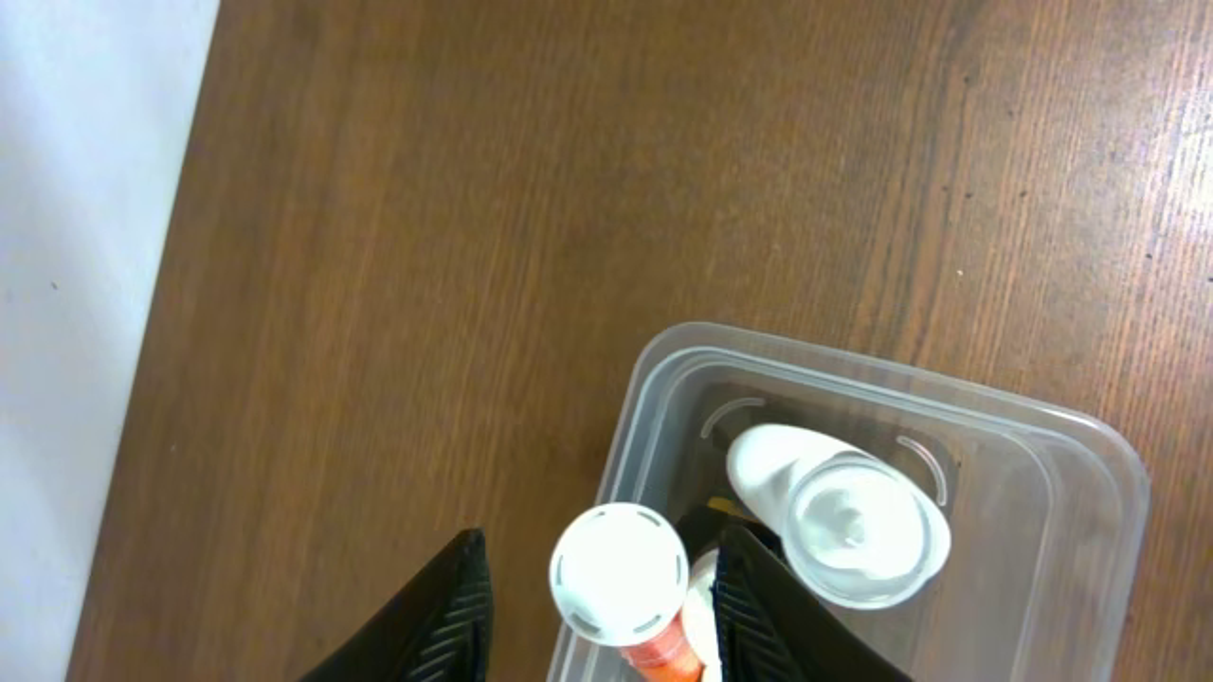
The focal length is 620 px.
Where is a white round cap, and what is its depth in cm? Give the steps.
Location: (616, 571)
Edges: (619, 502), (619, 645)
Span in the image = 645 - 502 = 143 px
Real span: about 3.3 cm
Distance = focal length * real span / span in the image = 620 * 3.3 / 143 = 14.3 cm
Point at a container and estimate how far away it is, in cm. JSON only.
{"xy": [1016, 614], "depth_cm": 23.7}
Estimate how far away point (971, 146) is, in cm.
25.6
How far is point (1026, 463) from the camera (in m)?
0.240
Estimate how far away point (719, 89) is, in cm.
28.6
